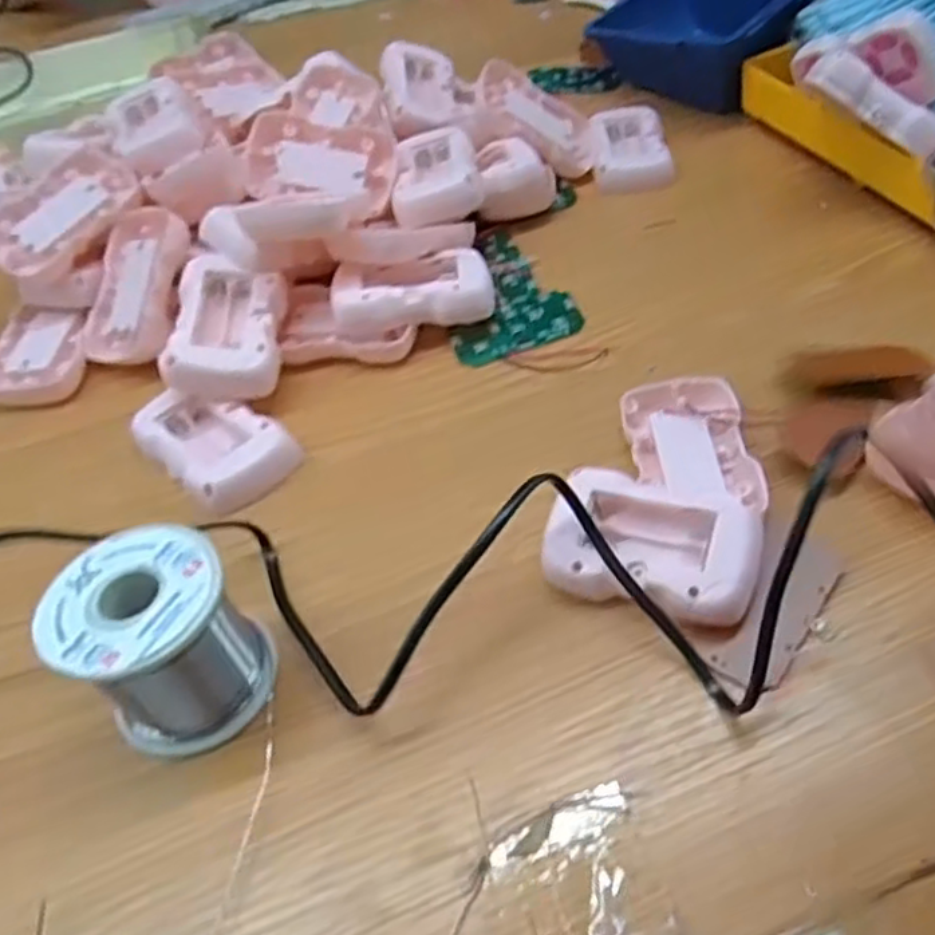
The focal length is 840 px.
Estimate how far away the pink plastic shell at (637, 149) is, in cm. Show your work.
Endpoints: (632, 105), (632, 192)
Physical size ≈ 5.8 cm
Size in pixels = 192 − 105 = 87 px
Distance = focal length × physical size / size in pixels = 840 × 5.8 / 87 = 56.0 cm
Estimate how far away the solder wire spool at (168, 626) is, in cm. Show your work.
Endpoints: (92, 544), (215, 748)
Physical size ≈ 9.0 cm
Size in pixels = √((215 − 92)² + (748 − 544)²) = 238 px
Distance = focal length × physical size / size in pixels = 840 × 9.0 / 238 = 31.8 cm
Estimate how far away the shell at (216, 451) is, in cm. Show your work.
Endpoints: (162, 391), (272, 491)
Physical size ≈ 7.3 cm
Size in pixels = √((272 − 162)² + (491 − 391)²) = 149 px
Distance = focal length × physical size / size in pixels = 840 × 7.3 / 149 = 41.2 cm
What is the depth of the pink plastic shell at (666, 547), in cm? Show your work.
Endpoints: (544, 526), (760, 571)
Physical size ≈ 9.0 cm
Size in pixels = √((760 − 544)² + (571 − 526)²) = 221 px
Distance = focal length × physical size / size in pixels = 840 × 9.0 / 221 = 34.2 cm
